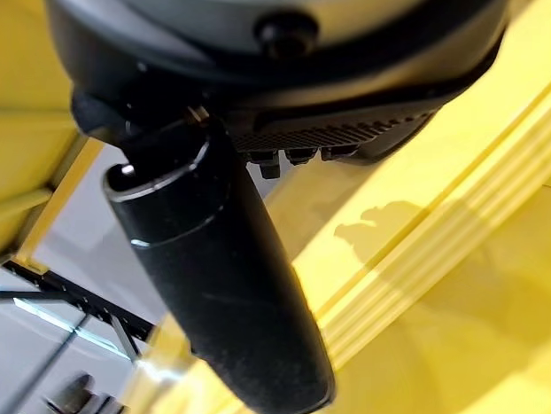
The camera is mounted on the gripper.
1. Which is farther out, the surface at [393, 22] or the surface at [19, 262]?
The farther one is the surface at [19, 262].
2. Report the depth value at the surface at [67, 284].
It's about 63.3 cm away.
3. Give me the range from the camera to the surface at [33, 227].
Roughly 56.2 cm from the viewpoint.
4. Please tell me the depth of the surface at [472, 27] as seen from the camera.
Roughly 5.1 cm.
5. Not the pixel distance, the real one: how far is the surface at [393, 22] from the surface at [227, 300]?
I get 6.7 cm.
6. Say the depth of the surface at [227, 300].
Looks like 6.7 cm.
7. Estimate the distance between the camera and the surface at [314, 360].
The depth is 8.2 cm.
